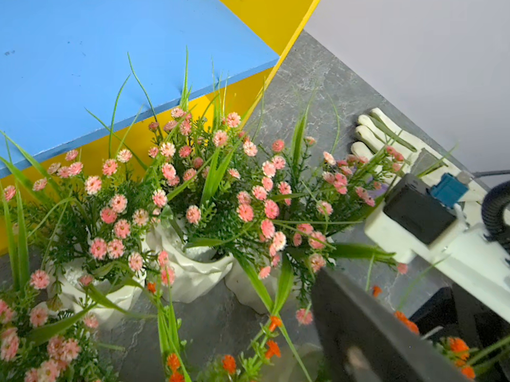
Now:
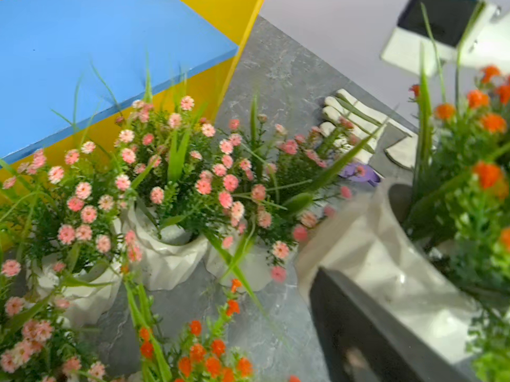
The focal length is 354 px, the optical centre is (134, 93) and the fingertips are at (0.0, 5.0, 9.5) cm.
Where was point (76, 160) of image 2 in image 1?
[114, 171]
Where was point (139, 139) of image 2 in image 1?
[177, 152]
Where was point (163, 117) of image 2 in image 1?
[204, 130]
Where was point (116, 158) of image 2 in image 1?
[152, 170]
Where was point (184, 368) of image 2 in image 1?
out of view
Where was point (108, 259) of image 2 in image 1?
[136, 274]
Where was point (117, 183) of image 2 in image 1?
[154, 198]
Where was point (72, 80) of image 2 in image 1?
[106, 79]
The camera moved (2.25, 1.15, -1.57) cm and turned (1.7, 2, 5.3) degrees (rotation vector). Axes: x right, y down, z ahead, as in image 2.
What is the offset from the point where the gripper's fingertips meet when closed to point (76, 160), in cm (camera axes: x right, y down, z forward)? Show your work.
In image 1: (114, 171)
Lens distortion: small
With the camera's turn undone = (114, 171) rotated by (-1.7, -2, -5.3) degrees = (109, 184)
Disparity in x = 109 - 76 = 33 px
Pixels from centre = 109 - 134 = -25 px
Depth = (focal length * move right - pixels from centre * move ahead) / disparity = (354 * 2.25 - (-25) * (-1.57)) / 33 = (796.5 - 39.25) / 33 = 757.25 / 33 = 22.9 cm
Right of the camera ≈ -3.7 cm
Down from the camera ≈ 4.0 cm
Offset = (right, down, depth) - fingertips = (-3.7, 4.0, 22.9) - (0.0, 5.0, 9.5) = (-3.7, -1.0, 13.4) cm
Between the fingers? no
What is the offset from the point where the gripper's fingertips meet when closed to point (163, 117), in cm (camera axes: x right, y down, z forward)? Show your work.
In image 1: (204, 130)
Lens distortion: small
With the camera's turn undone = (204, 130) rotated by (-1.7, -2, -5.3) degrees = (195, 134)
Disparity in x = 195 - 163 = 32 px
Pixels from centre = 195 - 134 = 61 px
Depth = (focal length * move right - pixels from centre * move ahead) / disparity = (354 * 2.25 - 61 * (-1.57)) / 32 = (796.5 - (-95.77)) / 32 = 892.27 / 32 = 27.9 cm
Right of the camera = (x - centre x) * depth / focal length = (163 - 134) * 27.9 / 354 = 2.3 cm
Down from the camera = (y - centre y) * depth / focal length = (117 - 93) * 27.9 / 354 = 1.9 cm
Offset = (right, down, depth) - fingertips = (2.3, 1.9, 27.9) - (0.0, 5.0, 9.5) = (2.3, -3.1, 18.4) cm
Between the fingers? no
